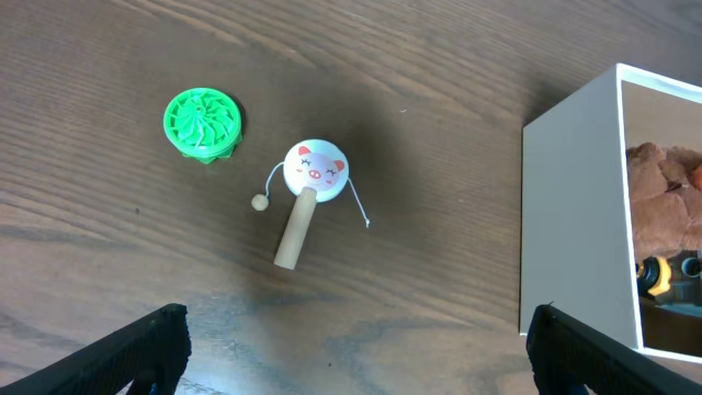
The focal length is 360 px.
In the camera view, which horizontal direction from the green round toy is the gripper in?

Right.

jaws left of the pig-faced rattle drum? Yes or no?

No.

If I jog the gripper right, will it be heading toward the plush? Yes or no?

Yes.

